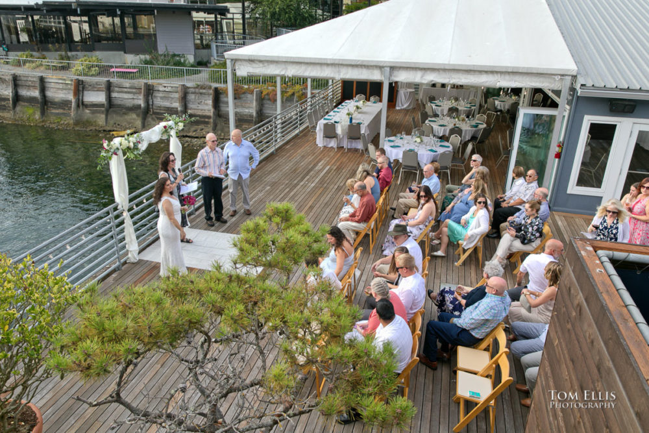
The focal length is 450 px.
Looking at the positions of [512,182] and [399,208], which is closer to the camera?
[399,208]

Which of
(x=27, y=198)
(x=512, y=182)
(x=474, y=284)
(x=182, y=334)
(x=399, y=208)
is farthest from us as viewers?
(x=27, y=198)

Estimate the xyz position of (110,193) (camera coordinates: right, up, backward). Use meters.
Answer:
(-7.75, 0.85, -16.47)

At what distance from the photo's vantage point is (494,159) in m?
11.6

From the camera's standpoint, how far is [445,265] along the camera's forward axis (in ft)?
21.8

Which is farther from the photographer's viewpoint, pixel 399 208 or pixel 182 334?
pixel 399 208

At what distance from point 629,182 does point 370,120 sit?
6.40 meters

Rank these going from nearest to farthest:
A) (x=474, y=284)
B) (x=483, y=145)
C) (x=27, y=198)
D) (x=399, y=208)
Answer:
(x=474, y=284), (x=399, y=208), (x=483, y=145), (x=27, y=198)

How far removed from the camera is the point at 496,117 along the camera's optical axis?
16094 mm

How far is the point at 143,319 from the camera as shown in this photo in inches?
95.9

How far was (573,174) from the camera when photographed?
8.26 metres

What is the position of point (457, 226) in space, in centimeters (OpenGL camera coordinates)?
(195, -14, -666)

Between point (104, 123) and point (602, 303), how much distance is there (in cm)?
2534

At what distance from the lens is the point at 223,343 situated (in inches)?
110

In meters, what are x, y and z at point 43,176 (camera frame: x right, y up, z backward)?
(-10.99, 1.57, -17.80)

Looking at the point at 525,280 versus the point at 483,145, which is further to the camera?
the point at 483,145

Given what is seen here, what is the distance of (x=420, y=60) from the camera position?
866 centimetres

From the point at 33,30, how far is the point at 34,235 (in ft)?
76.2

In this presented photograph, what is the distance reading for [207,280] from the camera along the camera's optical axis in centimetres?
292

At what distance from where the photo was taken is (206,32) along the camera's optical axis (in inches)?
1265

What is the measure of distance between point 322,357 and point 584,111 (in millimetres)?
7540

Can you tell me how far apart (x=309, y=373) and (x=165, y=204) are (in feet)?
8.46

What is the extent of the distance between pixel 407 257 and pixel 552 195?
524 cm
